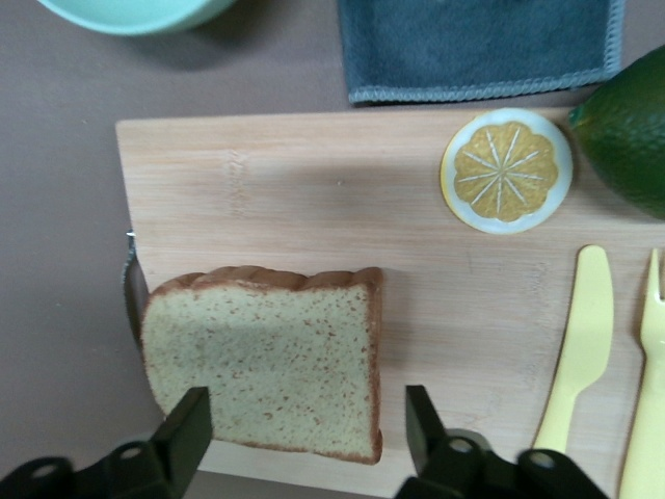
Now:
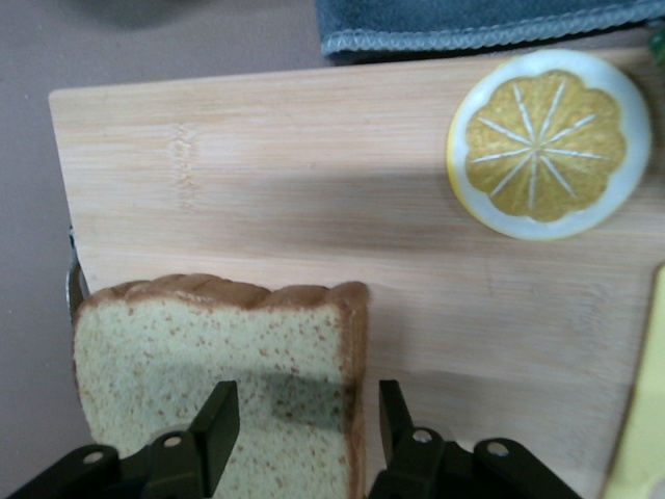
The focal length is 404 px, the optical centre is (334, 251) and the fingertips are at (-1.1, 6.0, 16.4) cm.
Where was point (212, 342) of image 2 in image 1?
[265, 317]
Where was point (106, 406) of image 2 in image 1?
[170, 375]
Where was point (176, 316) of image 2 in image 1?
[235, 299]
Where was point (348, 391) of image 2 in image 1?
[372, 346]
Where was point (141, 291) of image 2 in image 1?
[207, 281]
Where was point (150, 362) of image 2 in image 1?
[211, 336]
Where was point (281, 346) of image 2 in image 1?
[321, 317]
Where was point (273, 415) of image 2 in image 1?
[314, 369]
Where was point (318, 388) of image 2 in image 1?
[350, 346]
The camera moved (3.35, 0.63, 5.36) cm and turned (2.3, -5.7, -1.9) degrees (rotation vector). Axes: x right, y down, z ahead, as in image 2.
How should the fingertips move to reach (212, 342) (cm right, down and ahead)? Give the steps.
Same point in image 1: (265, 317)
Lens distortion: small
Without the rotation = (265, 317) rotated by (-2.3, 5.7, 1.9) degrees = (303, 331)
Shift in x = 303 − 212 = 91 px
Pixels from centre = 303 − 334 = -31 px
Depth = (focal length × move right − pixels from centre × move ahead) / shift = (404 × 3.35 − (-31) × 5.36) / 91 = (1353.4 − (-166.16)) / 91 = 1519.56 / 91 = 16.7 cm
Right of the camera = (x − centre x) × depth / focal length = (212 − 334) × 16.7 / 404 = -5.0 cm
Down from the camera = (y − centre y) × depth / focal length = (342 − 251) × 16.7 / 404 = 3.8 cm
Offset = (right, down, depth) − fingertips = (-5.0, 3.8, 16.7) − (-1.1, 6.0, 16.4) = (-3.9, -2.2, 0.3) cm
If I closed now, would that point be between the fingertips? no
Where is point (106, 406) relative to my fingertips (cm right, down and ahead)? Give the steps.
Same point in image 1: (170, 375)
Lens distortion: small
Without the rotation = (170, 375) rotated by (-2.3, 5.7, 1.9) degrees = (209, 384)
Shift in x = 209 − 106 = 103 px
Pixels from centre = 209 − 334 = -125 px
Depth = (focal length × move right − pixels from centre × move ahead) / shift = (404 × 3.35 − (-125) × 5.36) / 103 = (1353.4 − (-670)) / 103 = 2023.4 / 103 = 19.6 cm
Right of the camera ≈ -11.2 cm
Down from the camera ≈ 7.7 cm
Offset = (right, down, depth) − fingertips = (-11.2, 7.7, 19.6) − (-1.1, 6.0, 16.4) = (-10.1, 1.7, 3.2) cm
If I closed now, would that point be between the fingertips? no
